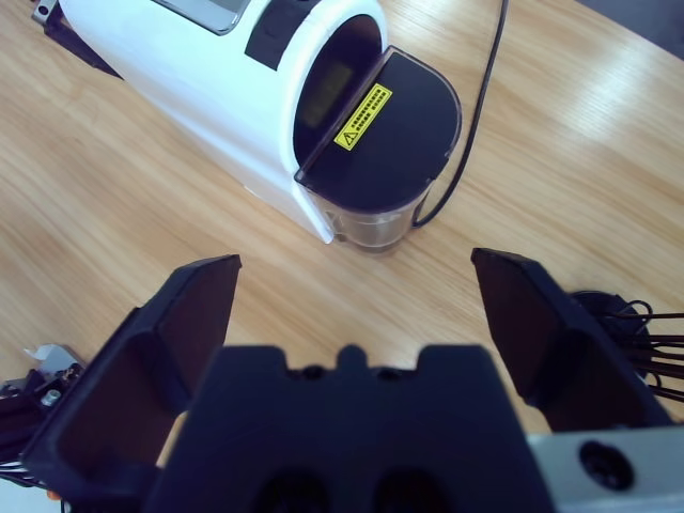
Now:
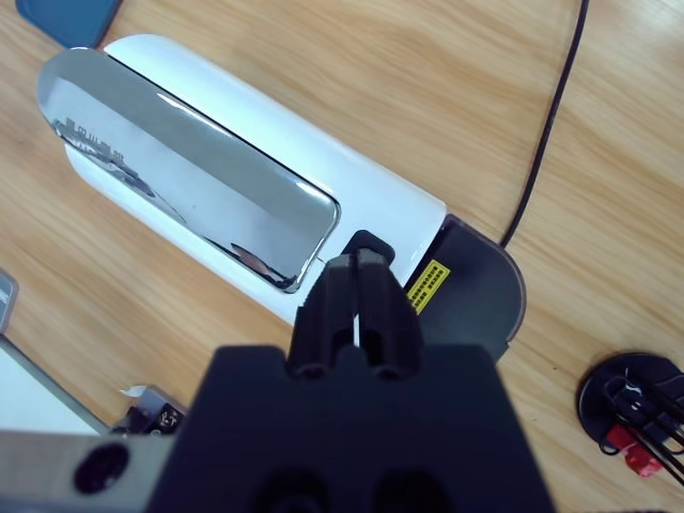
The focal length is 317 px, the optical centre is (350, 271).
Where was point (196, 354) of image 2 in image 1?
[121, 303]
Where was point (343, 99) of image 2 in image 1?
hidden
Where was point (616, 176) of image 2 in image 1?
[543, 133]
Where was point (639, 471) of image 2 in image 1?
hidden
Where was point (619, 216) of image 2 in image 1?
[551, 165]
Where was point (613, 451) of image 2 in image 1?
hidden
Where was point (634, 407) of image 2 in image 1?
hidden
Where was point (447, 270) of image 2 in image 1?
[389, 92]
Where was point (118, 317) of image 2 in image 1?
[44, 265]
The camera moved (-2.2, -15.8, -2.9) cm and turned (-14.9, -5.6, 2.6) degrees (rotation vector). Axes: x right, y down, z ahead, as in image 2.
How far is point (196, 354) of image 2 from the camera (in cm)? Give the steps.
Match in image 1: (121, 303)
Lens distortion: small
With the camera's turn undone = (121, 303) rotated by (14.9, 5.6, -2.6) degrees = (164, 230)
Disparity in y = 230 - 354 = -124 px
Pixels from centre = 230 - 271 = -41 px
Depth = (focal length * move down - pixels from centre * move ahead) / disparity = (317 * (-15.8) - (-41) * (-2.9)) / (-124) = (-5008.6 - 118.9) / (-124) = -5127.5 / (-124) = 41.4 cm
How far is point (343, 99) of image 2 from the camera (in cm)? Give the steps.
Match in image 1: hidden, so can't triangulate
Estimated depth ≈ 35.2 cm
